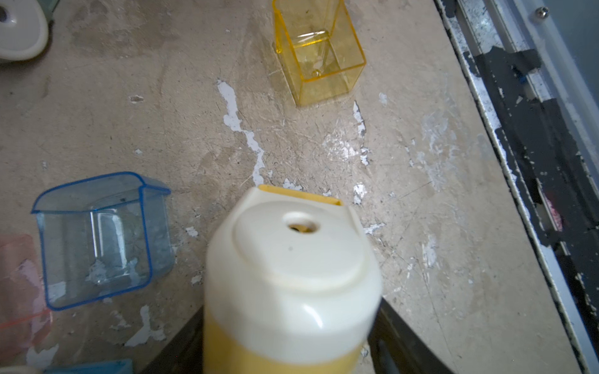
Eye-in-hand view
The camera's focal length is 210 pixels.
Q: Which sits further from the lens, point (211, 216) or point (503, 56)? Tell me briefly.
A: Probably point (503, 56).
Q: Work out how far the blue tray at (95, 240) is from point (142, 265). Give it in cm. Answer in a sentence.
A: The distance is about 3.4 cm.
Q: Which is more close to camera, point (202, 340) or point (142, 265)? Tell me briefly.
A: Closer: point (202, 340)
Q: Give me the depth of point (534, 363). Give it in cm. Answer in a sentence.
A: That's 13.3 cm.
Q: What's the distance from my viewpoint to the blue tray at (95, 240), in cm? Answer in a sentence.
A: The depth is 13.3 cm.
